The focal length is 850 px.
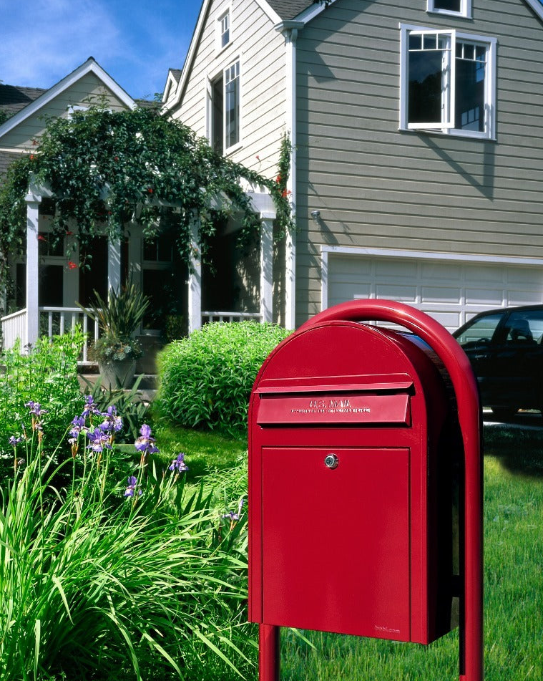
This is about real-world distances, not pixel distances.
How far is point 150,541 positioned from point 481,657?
1767 mm

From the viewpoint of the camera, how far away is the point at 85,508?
12.6ft

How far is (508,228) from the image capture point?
13803mm

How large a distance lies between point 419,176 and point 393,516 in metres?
11.7

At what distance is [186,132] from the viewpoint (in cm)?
1258

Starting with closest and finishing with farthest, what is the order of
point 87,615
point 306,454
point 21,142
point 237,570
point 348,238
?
point 306,454
point 87,615
point 237,570
point 348,238
point 21,142

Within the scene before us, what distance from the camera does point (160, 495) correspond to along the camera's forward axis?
171 inches

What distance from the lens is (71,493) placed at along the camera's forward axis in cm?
381

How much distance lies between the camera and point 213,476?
5.51 m

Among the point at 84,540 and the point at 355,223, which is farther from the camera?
the point at 355,223

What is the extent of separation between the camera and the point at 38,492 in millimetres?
3962

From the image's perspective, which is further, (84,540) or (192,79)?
(192,79)

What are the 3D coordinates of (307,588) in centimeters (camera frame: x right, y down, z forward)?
(9, 63, 218)

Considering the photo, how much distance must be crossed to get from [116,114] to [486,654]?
10304mm

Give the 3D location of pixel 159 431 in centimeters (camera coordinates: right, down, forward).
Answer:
(-116, 95, 887)

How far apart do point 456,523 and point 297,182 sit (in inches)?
423

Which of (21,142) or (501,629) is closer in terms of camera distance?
(501,629)

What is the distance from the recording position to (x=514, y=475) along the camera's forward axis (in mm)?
7443

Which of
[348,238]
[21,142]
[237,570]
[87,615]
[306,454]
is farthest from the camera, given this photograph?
[21,142]

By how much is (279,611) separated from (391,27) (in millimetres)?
12284

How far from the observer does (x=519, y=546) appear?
5.14m

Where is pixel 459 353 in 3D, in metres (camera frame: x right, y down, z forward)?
(0.45, 0.03, 2.06)

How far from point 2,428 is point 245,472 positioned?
4.70ft
